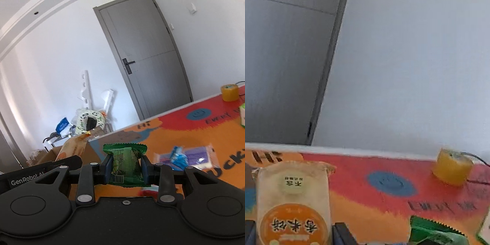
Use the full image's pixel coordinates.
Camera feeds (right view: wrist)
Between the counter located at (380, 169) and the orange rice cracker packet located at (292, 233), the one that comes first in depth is the orange rice cracker packet.
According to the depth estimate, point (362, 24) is 1.81 meters from the camera.
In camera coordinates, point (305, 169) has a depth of 0.15 meters.
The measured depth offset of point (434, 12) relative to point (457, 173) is 0.67 meters.
